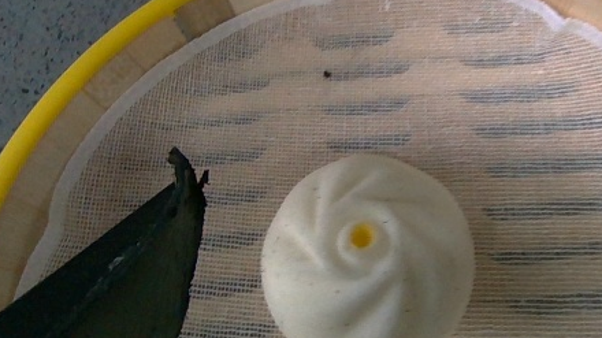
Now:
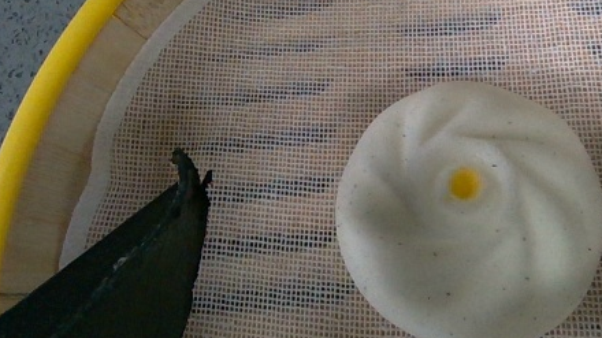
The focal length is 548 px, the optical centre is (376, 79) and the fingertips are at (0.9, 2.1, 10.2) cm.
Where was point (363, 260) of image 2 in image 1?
[281, 299]
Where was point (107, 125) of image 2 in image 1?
[64, 183]
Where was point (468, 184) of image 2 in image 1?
[365, 236]
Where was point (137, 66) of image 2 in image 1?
[96, 132]
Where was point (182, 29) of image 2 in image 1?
[138, 101]
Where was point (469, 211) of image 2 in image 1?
[365, 257]
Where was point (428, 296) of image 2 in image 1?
[331, 326]
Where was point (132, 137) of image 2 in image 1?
[85, 194]
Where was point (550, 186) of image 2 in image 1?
[429, 239]
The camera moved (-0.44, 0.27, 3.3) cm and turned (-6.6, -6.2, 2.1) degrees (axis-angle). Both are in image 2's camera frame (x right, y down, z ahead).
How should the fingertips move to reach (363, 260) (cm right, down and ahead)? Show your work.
In image 1: (281, 299)
Lens distortion: small
With the camera's turn undone = (281, 299) rotated by (6.6, 6.2, -2.1) degrees = (350, 229)
Shift in y = 229 − 260 = -31 px
Pixels from centre = 229 − 79 = 150 px
Depth = (focal length × move down − pixels from centre × move ahead) / shift = (548 × 0.27 − 150 × 3.3) / (-31) = (147.96 − 495) / (-31) = -347.04 / (-31) = 11.2 cm
Right of the camera = (x − centre x) × depth / focal length = (363 − 376) × 11.2 / 548 = -0.3 cm
Down from the camera = (y − centre y) × depth / focal length = (260 − 79) × 11.2 / 548 = 3.7 cm
From the fingertips = (right, down, depth) − fingertips = (-0.3, 3.7, 11.2) − (0.9, 2.1, 10.2) = (-1.2, 1.6, 1.0) cm
Would the fingertips close on that exact spot? no
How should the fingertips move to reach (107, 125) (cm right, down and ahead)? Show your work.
In image 1: (64, 183)
Lens distortion: small
With the camera's turn undone = (64, 183) rotated by (6.6, 6.2, -2.1) degrees = (145, 125)
Shift in x = 145 − 107 = 38 px
Pixels from centre = 145 − 376 = -231 px
Depth = (focal length × move right − pixels from centre × move ahead) / shift = (548 × (-0.44) − (-231) × 3.3) / 38 = (-241.12 − (-762.3)) / 38 = 521.18 / 38 = 13.7 cm
Right of the camera = (x − centre x) × depth / focal length = (107 − 376) × 13.7 / 548 = -6.7 cm
Down from the camera = (y − centre y) × depth / focal length = (125 − 79) × 13.7 / 548 = 1.1 cm
From the fingertips = (right, down, depth) − fingertips = (-6.7, 1.1, 13.7) − (0.9, 2.1, 10.2) = (-7.6, -1.0, 3.5) cm
Would the fingertips close on that exact spot? no
